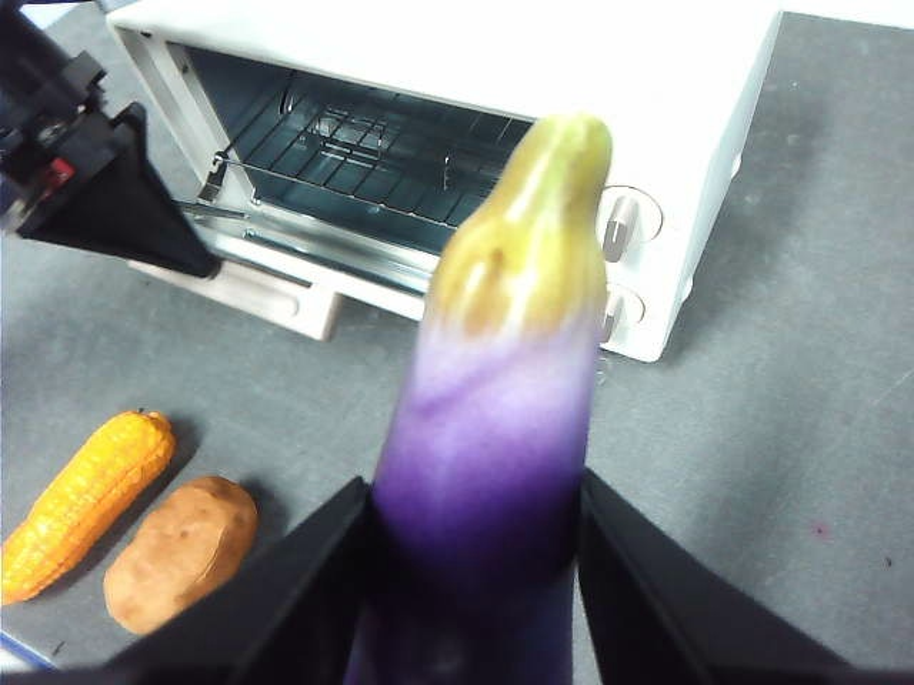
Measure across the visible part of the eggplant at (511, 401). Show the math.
Real size ≈ 3.0 cm
Opposite edges: (402, 392), (588, 409)
Size in pixels = √((588 − 402)² + (409 − 392)²) = 187 px
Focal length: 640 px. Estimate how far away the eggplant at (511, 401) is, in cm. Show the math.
Distance from the camera = focal length × real size ÷ size in pixels = 640 × 3.0 ÷ 187 = 10.3 cm
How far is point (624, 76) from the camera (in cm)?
29.9
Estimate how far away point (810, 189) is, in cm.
51.9
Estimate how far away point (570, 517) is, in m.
0.106
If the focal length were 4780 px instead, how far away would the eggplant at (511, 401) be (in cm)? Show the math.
Distance from the camera = focal length × real size ÷ size in pixels = 4780 × 3.0 ÷ 187 = 76.7 cm
